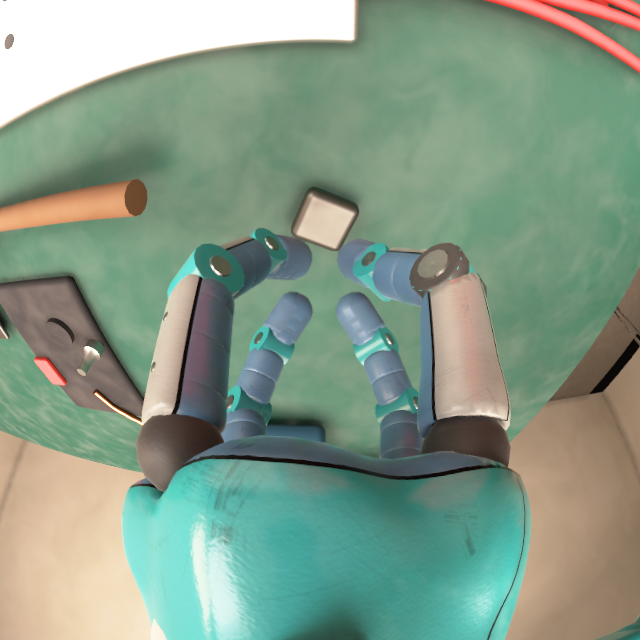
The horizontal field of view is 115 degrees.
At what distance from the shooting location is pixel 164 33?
0.103m

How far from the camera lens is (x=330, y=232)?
18.5 centimetres

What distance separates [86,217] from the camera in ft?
0.458

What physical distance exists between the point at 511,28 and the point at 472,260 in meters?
0.164

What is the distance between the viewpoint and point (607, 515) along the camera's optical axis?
1.111 m

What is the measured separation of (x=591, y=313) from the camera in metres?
0.246

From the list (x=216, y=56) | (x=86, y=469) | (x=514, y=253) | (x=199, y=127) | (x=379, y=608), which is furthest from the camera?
(x=86, y=469)

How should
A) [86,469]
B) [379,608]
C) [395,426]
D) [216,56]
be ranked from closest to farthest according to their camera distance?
[379,608] → [395,426] → [216,56] → [86,469]

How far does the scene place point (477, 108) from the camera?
0.457 feet

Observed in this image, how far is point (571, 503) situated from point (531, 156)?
209.9 centimetres

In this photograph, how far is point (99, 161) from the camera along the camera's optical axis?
15.6 cm

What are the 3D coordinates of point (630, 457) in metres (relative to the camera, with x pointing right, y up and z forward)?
(2.231, -0.988, 1.347)

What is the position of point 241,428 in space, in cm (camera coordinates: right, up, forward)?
(-2.6, -3.6, 10.1)

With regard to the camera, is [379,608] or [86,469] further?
[86,469]

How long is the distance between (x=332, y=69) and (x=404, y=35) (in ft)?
0.145

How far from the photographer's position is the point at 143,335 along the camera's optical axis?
0.267 metres

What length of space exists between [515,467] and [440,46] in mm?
2004

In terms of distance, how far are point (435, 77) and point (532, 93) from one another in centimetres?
6.5

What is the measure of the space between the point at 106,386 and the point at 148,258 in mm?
201

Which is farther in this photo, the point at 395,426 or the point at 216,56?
the point at 216,56

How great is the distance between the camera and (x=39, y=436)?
0.514 m

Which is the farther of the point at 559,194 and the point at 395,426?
the point at 559,194

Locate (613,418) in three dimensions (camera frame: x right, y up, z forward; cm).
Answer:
(223.0, -74.8, 160.4)
